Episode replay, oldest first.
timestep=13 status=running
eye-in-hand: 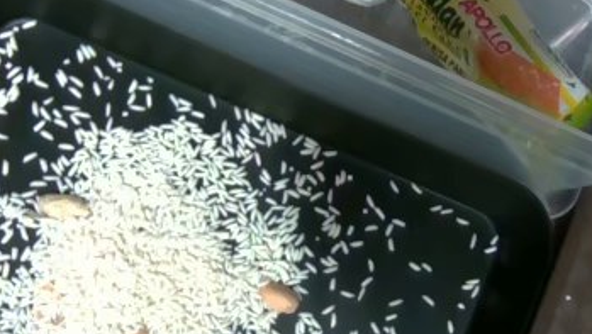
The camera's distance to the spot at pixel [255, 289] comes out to 10.0 inches.
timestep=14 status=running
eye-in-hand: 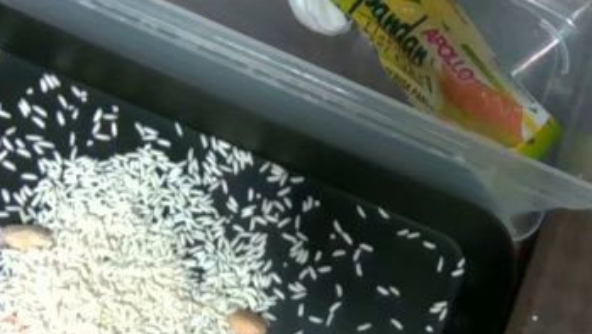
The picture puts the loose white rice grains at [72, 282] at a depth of 10.2 inches.
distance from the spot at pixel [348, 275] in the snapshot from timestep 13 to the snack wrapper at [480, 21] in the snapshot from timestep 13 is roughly 5.2 inches
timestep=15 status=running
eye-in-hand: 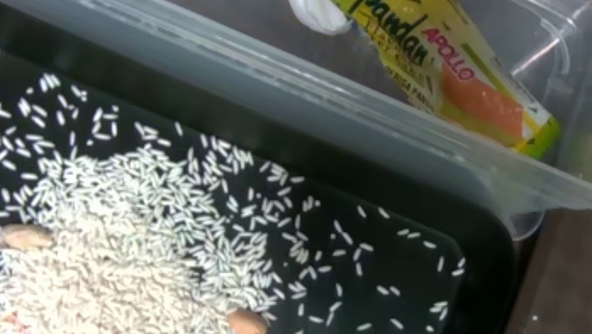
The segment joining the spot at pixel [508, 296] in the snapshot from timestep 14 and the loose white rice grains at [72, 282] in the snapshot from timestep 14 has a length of 7.6 inches.
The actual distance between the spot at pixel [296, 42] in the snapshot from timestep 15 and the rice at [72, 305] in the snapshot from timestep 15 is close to 6.2 inches.
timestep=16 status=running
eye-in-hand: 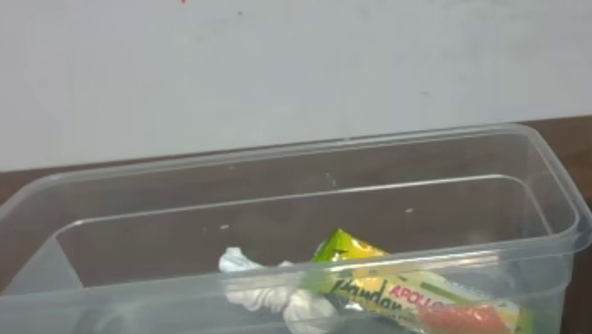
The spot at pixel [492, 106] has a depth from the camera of 22.9 inches.
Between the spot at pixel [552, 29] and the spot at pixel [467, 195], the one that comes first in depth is the spot at pixel [467, 195].
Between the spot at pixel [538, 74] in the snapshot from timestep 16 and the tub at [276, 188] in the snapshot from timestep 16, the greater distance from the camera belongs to the spot at pixel [538, 74] in the snapshot from timestep 16.
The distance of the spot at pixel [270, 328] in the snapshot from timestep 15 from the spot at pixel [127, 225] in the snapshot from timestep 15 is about 3.1 inches.
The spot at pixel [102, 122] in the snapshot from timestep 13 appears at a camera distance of 10.6 inches.
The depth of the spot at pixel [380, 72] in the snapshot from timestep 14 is 10.8 inches.
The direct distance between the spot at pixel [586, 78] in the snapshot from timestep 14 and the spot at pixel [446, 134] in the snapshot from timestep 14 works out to 5.9 inches.
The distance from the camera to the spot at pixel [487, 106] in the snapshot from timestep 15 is 10.3 inches.
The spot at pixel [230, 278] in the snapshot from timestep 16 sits 9.6 inches from the camera.
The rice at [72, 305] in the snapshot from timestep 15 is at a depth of 10.1 inches.
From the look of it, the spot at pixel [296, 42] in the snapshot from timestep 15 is 11.0 inches from the camera.
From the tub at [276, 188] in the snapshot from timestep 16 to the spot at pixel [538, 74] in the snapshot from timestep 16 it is 13.7 inches.
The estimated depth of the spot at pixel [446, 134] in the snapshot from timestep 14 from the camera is 6.7 inches.
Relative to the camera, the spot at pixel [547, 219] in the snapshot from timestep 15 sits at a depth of 10.5 inches.
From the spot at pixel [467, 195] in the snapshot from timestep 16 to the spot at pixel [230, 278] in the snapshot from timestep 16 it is 7.1 inches.
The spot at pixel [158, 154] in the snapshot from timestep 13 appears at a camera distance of 10.5 inches.
